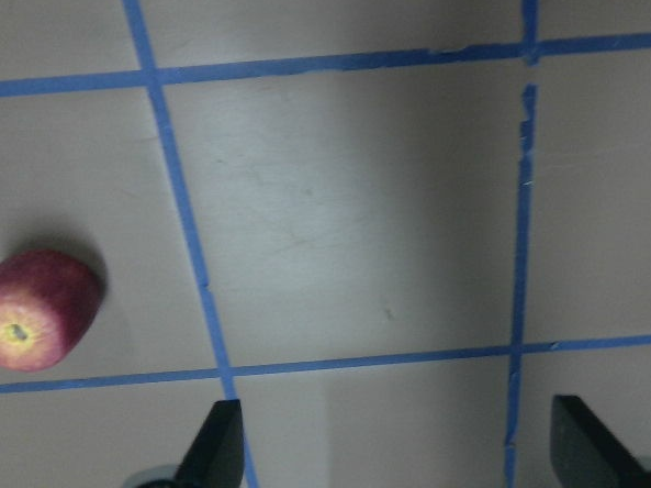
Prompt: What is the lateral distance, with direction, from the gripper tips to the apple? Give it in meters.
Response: Left by 0.225 meters.

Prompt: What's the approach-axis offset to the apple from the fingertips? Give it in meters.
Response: 0.191 meters.

